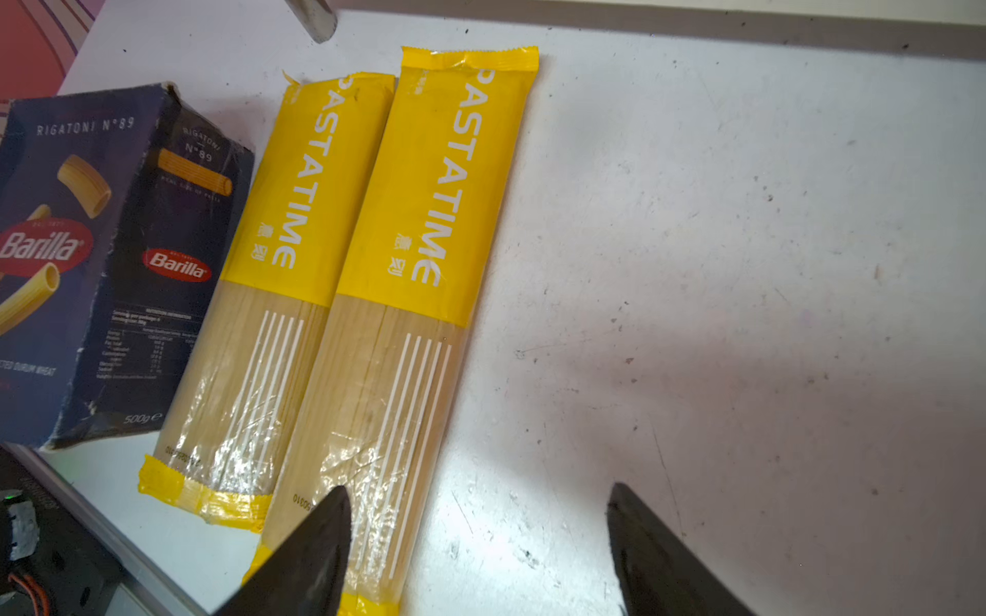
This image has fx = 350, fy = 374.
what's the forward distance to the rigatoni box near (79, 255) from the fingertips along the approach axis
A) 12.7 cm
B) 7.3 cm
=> A
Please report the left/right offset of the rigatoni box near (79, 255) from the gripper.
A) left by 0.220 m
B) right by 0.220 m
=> A
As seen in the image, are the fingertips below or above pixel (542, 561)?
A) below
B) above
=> B
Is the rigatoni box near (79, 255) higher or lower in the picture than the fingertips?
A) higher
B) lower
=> A
